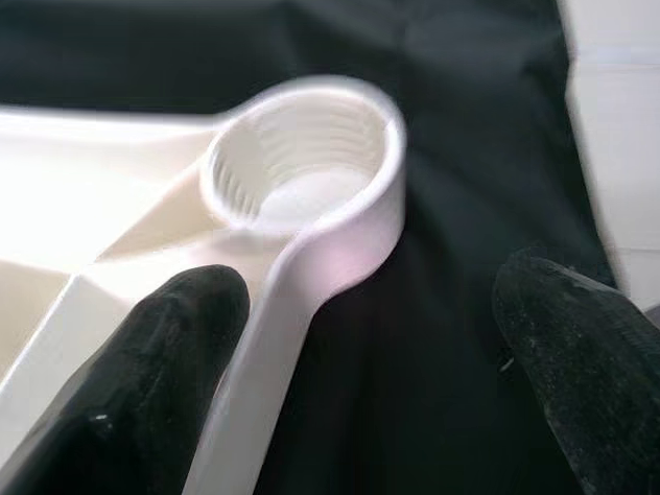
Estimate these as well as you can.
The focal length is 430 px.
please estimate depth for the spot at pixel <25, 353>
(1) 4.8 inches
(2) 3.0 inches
1
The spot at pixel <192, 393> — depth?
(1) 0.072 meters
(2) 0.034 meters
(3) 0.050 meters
1
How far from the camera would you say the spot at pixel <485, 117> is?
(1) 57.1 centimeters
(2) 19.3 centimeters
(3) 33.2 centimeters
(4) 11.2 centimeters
2
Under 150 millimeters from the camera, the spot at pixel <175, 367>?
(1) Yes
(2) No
1
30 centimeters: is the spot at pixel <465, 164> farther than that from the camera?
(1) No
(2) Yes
1
